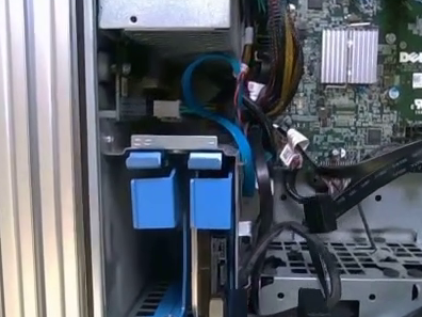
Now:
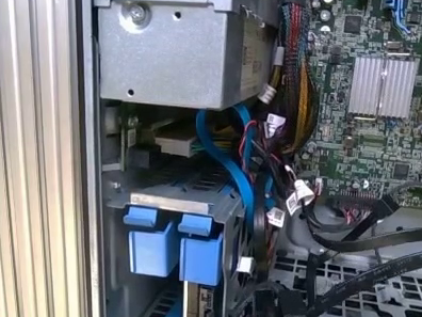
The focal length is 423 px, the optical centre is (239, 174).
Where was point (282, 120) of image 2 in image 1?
[262, 85]
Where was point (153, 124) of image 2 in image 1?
[143, 79]
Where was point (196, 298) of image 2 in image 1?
[207, 250]
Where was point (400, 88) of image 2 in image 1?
[365, 55]
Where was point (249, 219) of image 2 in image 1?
[249, 174]
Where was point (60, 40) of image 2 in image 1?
[14, 39]
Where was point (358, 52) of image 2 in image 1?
[323, 26]
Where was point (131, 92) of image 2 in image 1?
[134, 19]
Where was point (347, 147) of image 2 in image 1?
[322, 118]
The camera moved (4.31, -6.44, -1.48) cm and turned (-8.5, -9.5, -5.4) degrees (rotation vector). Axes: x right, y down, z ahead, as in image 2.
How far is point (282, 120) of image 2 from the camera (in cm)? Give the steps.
Same point in image 1: (262, 85)
Lens distortion: small
Corrected for the turn = (262, 85) rotated by (8.5, 9.5, 5.4) degrees = (348, 20)
Disparity in y = 20 − 120 = -100 px
Pixels from centre = 20 − 174 = -154 px
Depth = (focal length × move down − pixels from centre × move ahead) ÷ disparity = (423 × (-6.44) − (-154) × (-1.48)) ÷ (-100) = (-2724.12 − 227.92) ÷ (-100) = -2952.04 ÷ (-100) = 29.5 cm
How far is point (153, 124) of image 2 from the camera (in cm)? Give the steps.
Same point in image 1: (143, 79)
Lens distortion: small
Corrected for the turn = (143, 79) rotated by (8.5, 9.5, 5.4) degrees = (224, 8)
Disparity in y = 8 − 124 = -116 px
Pixels from centre = 8 − 174 = -166 px
Depth = (focal length × move down − pixels from centre × move ahead) ÷ disparity = (423 × (-6.44) − (-166) × (-1.48)) ÷ (-116) = (-2724.12 − 245.68) ÷ (-116) = -2969.8 ÷ (-116) = 25.6 cm
